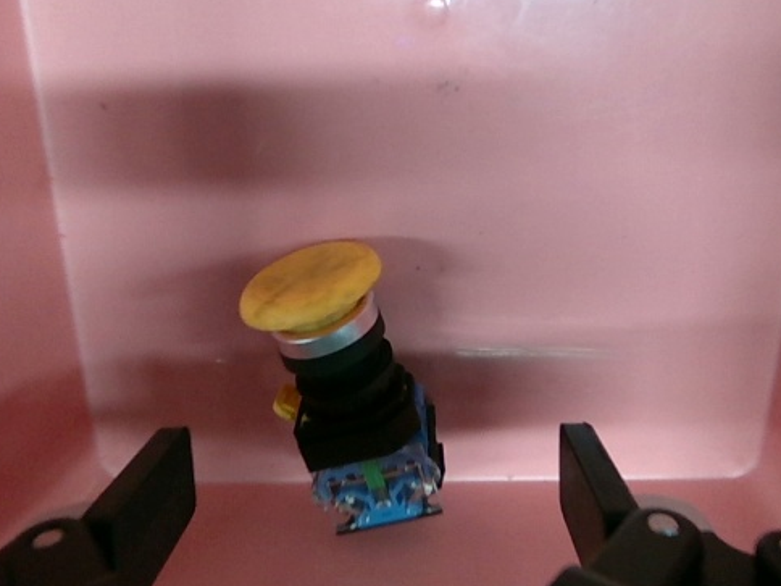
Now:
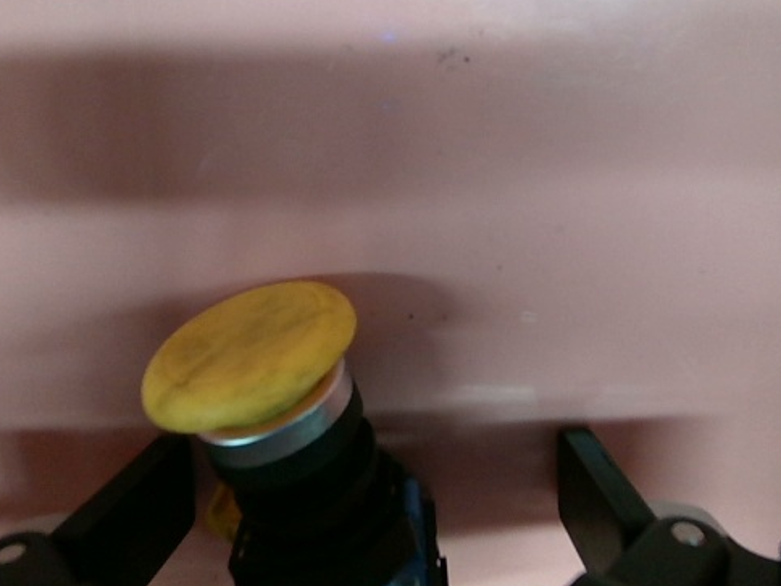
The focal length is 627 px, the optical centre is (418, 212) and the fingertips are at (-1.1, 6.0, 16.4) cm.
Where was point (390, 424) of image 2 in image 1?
[404, 346]
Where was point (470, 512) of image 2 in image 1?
[462, 416]
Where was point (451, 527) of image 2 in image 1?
[448, 426]
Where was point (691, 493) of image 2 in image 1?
[622, 403]
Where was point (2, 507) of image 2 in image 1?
[121, 411]
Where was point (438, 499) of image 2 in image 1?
[437, 404]
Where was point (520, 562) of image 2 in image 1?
[498, 455]
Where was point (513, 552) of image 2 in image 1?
[494, 448]
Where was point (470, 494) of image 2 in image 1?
[462, 402]
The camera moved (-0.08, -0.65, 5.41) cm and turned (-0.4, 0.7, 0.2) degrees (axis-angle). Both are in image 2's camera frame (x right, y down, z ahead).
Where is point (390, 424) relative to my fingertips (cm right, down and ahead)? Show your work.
Same point in image 1: (404, 346)
Lens distortion: small
Corrected for the turn = (404, 346) rotated by (0.4, -0.7, -0.2) degrees = (397, 342)
Parallax in y = 342 - 424 = -82 px
Pixels from centre = 342 - 212 = 130 px
Depth = (focal length × move down - pixels from centre × move ahead) / parallax = (627 × (-0.65) - 130 × 5.41) / (-82) = (-407.55 - 703.3) / (-82) = -1110.85 / (-82) = 13.5 cm
Right of the camera = (x - centre x) × depth / focal length = (390 - 418) × 13.5 / 627 = -0.6 cm
Down from the camera = (y - centre y) × depth / focal length = (424 - 212) × 13.5 / 627 = 4.6 cm
From the fingertips = (right, down, depth) - fingertips = (-0.6, 4.6, 13.5) - (-1.1, 6.0, 16.4) = (0.5, -1.4, -2.9) cm
Would closing now pinch that exact spot? maybe
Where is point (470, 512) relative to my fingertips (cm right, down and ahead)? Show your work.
Same point in image 1: (462, 416)
Lens distortion: small
Corrected for the turn = (462, 416) rotated by (0.4, -0.7, -0.2) degrees = (455, 411)
Parallax in y = 411 - 512 = -101 px
Pixels from centre = 411 - 212 = 199 px
Depth = (focal length × move down - pixels from centre × move ahead) / parallax = (627 × (-0.65) - 199 × 5.41) / (-101) = (-407.55 - 1076.59) / (-101) = -1484.14 / (-101) = 14.7 cm
Right of the camera = (x - centre x) × depth / focal length = (470 - 418) × 14.7 / 627 = 1.2 cm
Down from the camera = (y - centre y) × depth / focal length = (512 - 212) × 14.7 / 627 = 7.0 cm
From the fingertips = (right, down, depth) - fingertips = (1.2, 7.0, 14.7) - (-1.1, 6.0, 16.4) = (2.3, 1.0, -1.7) cm
Would closing now pinch that exact spot? maybe
